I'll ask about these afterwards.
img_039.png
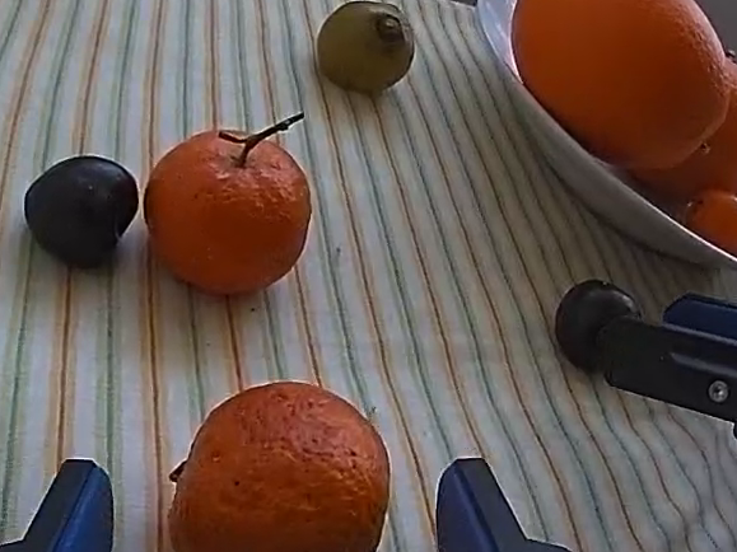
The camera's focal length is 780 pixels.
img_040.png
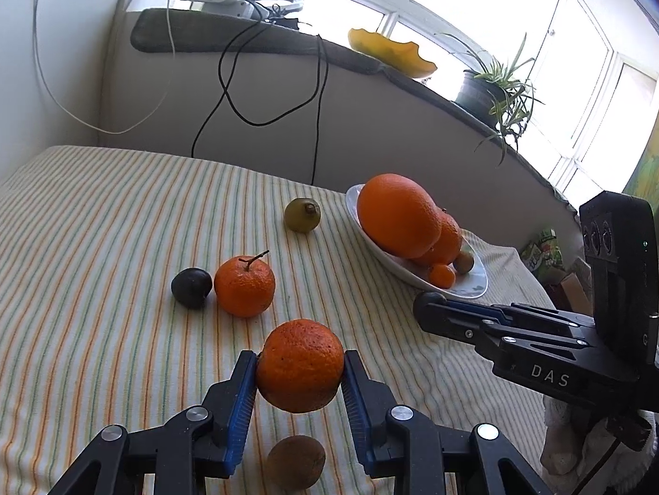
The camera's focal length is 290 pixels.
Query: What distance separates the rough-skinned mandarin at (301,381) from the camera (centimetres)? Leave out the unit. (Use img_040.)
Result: 9.8
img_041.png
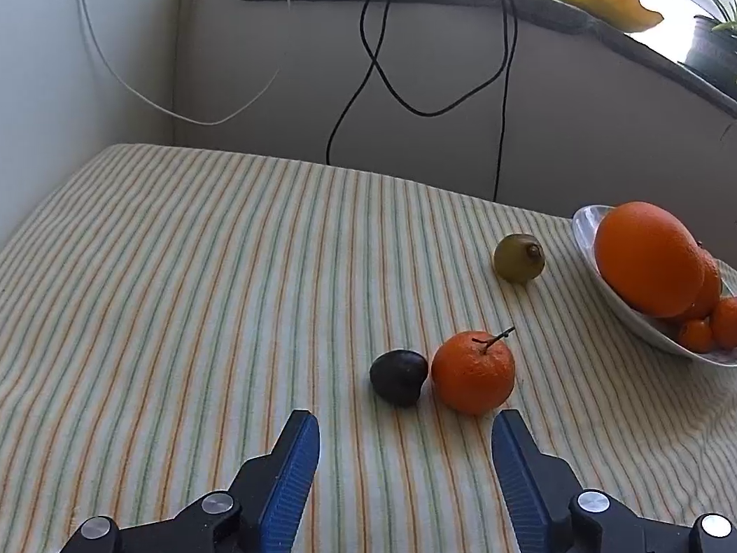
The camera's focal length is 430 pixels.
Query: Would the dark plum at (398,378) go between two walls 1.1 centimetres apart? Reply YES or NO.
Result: NO
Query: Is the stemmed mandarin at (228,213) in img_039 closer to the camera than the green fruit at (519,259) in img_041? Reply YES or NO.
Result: YES
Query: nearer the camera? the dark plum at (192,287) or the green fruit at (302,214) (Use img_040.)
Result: dark plum
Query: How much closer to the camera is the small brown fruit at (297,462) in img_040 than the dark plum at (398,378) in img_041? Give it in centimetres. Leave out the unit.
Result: 7.6
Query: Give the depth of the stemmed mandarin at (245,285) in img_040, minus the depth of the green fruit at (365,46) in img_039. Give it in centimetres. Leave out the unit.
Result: -8.3
